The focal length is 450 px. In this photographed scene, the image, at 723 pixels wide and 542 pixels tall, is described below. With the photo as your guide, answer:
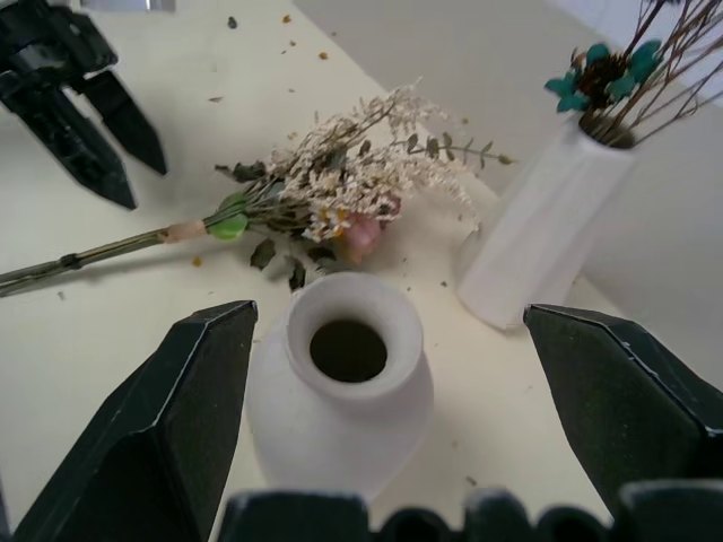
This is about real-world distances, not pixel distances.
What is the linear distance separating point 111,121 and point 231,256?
0.118m

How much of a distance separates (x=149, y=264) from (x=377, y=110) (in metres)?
0.196

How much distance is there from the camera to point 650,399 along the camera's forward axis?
6.5cm

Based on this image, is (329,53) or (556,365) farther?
(329,53)

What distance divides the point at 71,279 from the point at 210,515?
285mm

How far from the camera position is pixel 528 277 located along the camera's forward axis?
30.0 centimetres

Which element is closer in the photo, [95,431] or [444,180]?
[95,431]

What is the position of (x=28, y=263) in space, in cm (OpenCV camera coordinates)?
(-22.3, -0.5, 30.0)

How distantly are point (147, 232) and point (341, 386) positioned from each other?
242 millimetres

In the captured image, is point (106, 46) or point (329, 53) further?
point (329, 53)

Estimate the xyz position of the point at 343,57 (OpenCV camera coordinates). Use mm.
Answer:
(-15, -255, 529)

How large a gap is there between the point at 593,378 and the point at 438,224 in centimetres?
31.5

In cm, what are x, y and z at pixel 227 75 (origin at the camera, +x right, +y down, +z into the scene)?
(-13.6, -20.7, 46.8)

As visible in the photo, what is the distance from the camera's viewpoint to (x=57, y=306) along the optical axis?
0.285 meters

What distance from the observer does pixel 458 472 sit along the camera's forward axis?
10.27 inches

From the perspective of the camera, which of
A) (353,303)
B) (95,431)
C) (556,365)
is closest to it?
(95,431)

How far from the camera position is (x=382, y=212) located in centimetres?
31.5

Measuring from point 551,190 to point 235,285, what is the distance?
217 millimetres

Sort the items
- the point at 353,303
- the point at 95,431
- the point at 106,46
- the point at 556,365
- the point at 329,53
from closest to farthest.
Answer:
the point at 95,431 → the point at 556,365 → the point at 353,303 → the point at 106,46 → the point at 329,53

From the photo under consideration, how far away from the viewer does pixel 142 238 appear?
0.994ft

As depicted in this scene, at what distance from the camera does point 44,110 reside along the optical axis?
236mm

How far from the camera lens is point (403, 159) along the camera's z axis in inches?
12.29

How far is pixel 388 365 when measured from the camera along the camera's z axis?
0.162 meters
